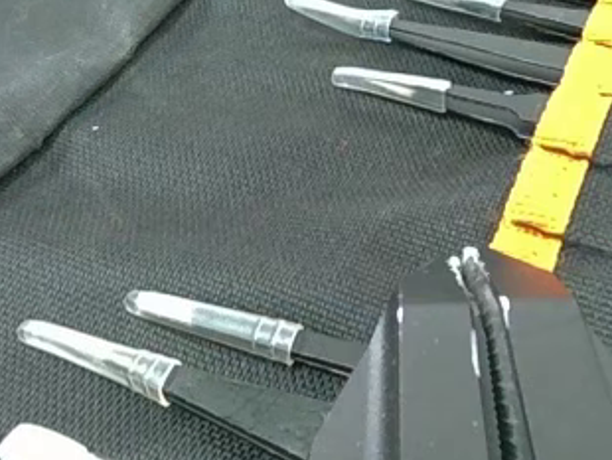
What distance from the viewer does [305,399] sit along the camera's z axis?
0.112m

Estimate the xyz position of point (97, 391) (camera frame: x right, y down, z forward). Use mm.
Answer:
(-31, 25, 122)

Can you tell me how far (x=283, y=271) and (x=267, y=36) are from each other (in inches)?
2.58

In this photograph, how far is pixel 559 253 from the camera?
0.118 m

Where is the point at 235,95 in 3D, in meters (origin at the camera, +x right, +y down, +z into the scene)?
(-0.014, -0.028, 0.161)

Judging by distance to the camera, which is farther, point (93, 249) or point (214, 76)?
point (214, 76)

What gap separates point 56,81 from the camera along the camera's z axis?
0.168 m

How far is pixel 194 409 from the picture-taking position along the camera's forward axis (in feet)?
0.375

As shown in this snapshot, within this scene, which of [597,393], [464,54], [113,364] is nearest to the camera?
[597,393]

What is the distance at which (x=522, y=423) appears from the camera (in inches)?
2.48

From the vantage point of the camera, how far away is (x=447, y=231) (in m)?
0.128

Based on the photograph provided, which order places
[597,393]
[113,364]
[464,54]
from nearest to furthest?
[597,393] < [113,364] < [464,54]

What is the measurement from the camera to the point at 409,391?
0.216ft

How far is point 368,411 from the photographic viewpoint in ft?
0.224

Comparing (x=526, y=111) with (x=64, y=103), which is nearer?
(x=526, y=111)

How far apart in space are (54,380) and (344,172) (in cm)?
6.0

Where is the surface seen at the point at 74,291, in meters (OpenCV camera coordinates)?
(-0.038, 0.010, 0.135)

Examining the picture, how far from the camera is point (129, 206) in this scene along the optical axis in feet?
0.480

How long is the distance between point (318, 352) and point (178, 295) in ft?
0.093

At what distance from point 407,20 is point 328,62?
0.062ft

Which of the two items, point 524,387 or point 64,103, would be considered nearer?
point 524,387

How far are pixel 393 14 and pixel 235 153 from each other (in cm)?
4.7

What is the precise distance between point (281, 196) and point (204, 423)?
0.045 meters
